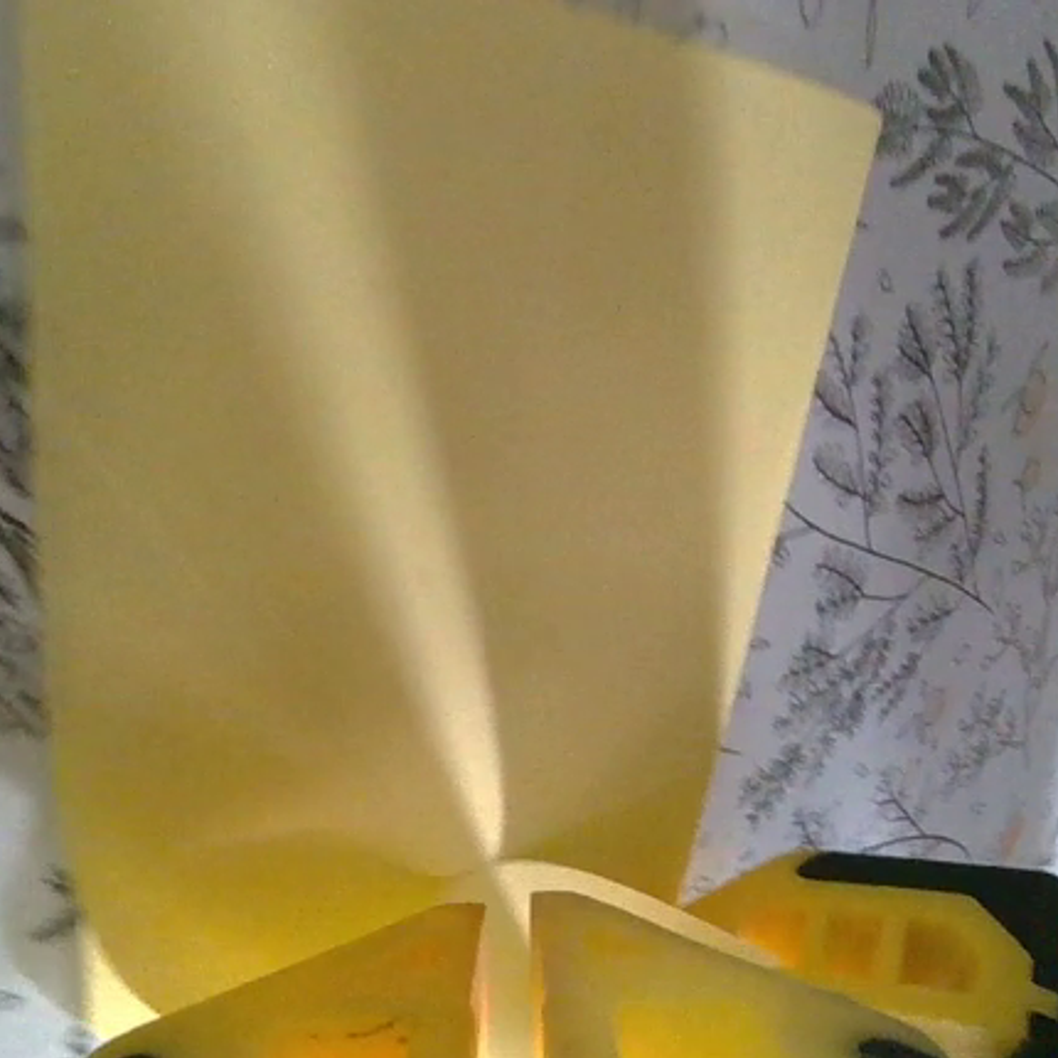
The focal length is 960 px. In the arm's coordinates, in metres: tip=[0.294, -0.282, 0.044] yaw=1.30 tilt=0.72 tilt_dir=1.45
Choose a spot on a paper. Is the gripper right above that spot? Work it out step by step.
Paper: pixel (436, 444)
Where the gripper would land: (359, 826)
Offset right in the picture: about 0.013 m
Offset up in the picture: about 0.044 m
Picture right, in the arm's axes = (cos(yaw), sin(yaw)) = (cos(1.30), sin(1.30)) = (0.267, 0.964)
Picture up, in the arm's axes = (-sin(yaw), cos(yaw)) = (-0.964, 0.267)
Move = offset right * picture right + offset up * picture up = 0.013 * (0.267, 0.964) + 0.044 * (-0.964, 0.267) = (-0.039, 0.024) m
Target = tip + move = (0.294, -0.282) + (-0.039, 0.024) = (0.255, -0.258) m
Distance to move = sqrt((-0.039)^2 + 0.024^2) = 0.046 m
Lined up (within 0.02 m)? 0.046 >= 0.02, so no
